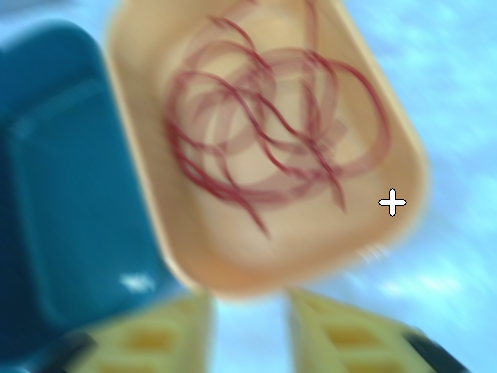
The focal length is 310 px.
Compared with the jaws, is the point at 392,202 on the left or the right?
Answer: right
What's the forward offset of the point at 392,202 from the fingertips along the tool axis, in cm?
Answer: 11.1 cm
